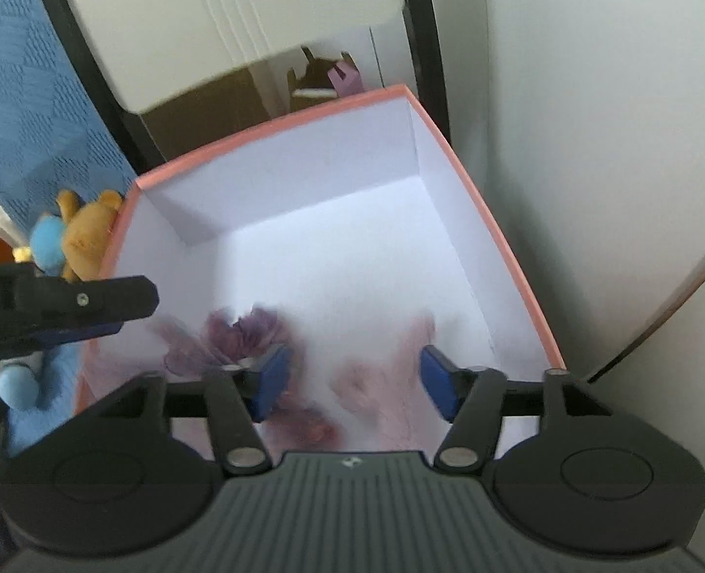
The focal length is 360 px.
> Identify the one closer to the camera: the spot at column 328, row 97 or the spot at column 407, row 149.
the spot at column 407, row 149
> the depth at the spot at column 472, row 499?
1.9 inches
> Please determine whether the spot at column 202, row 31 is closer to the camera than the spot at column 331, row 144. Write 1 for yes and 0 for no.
1
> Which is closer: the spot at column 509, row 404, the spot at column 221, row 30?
the spot at column 509, row 404
